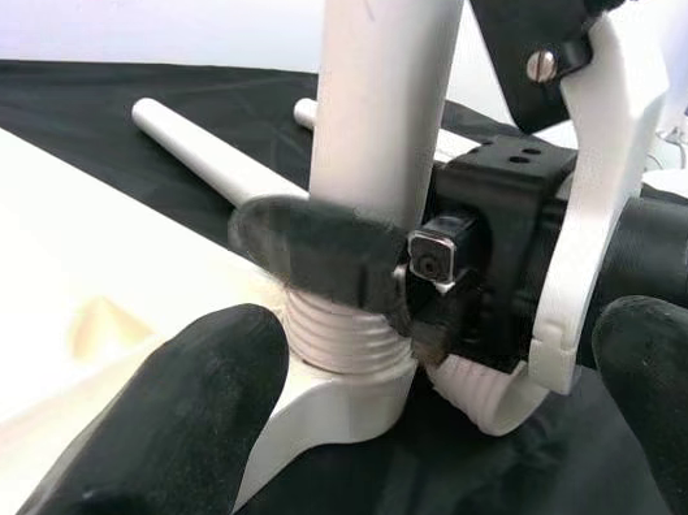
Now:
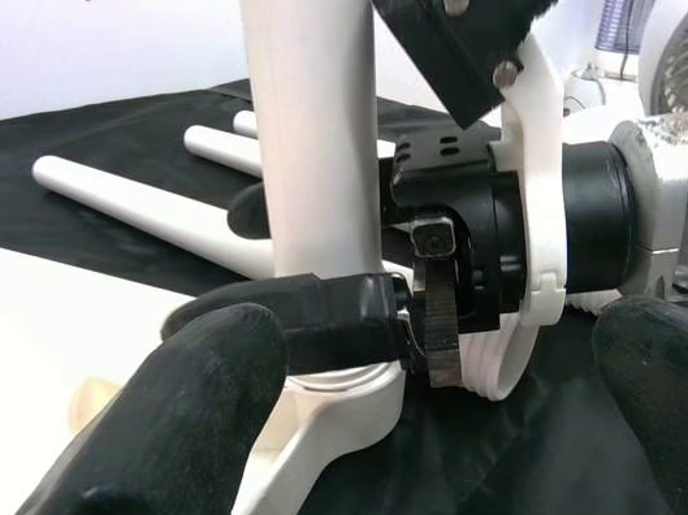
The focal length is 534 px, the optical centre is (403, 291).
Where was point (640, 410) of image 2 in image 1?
on the gripper
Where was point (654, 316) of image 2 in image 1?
on the gripper
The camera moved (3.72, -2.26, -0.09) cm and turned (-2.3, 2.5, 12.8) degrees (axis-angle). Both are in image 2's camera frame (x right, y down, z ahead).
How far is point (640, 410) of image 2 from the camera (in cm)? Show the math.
Match in image 1: it moves with the camera, so can't triangulate
Depth by eye ≈ 8.8 cm
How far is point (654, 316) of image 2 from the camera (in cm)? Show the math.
Match in image 1: it moves with the camera, so can't triangulate
Depth by eye ≈ 8.5 cm
